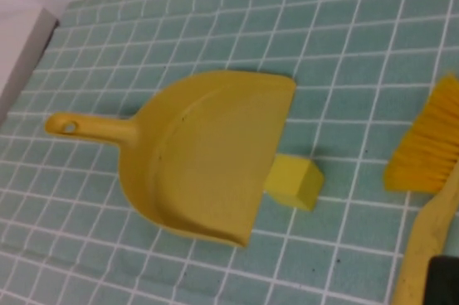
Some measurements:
Next: overall length of the dustpan handle located at 76,126. [centimeters] Use a full sentence.
Answer:
The longest side of the dustpan handle located at 76,126 is approximately 9.6 centimeters.
Ignore everything else; how wide is the dustpan handle located at 76,126, in centimeters? Use a full sentence.
Answer:
The breadth of the dustpan handle located at 76,126 is about 2.5 centimeters.
What distance separates the dustpan handle located at 76,126 from the yellow brush handle located at 434,218, in centimeters? Use a full sentence.
Answer:
A string stretched from the dustpan handle located at 76,126 to the yellow brush handle located at 434,218 would measure 36.9 centimeters.
How do the yellow brush handle located at 434,218 and the dustpan handle located at 76,126 compare, which is closer to the camera? Use a full sentence.
Answer:
Out of the yellow brush handle located at 434,218 and the dustpan handle located at 76,126, closest to the camera is the yellow brush handle.
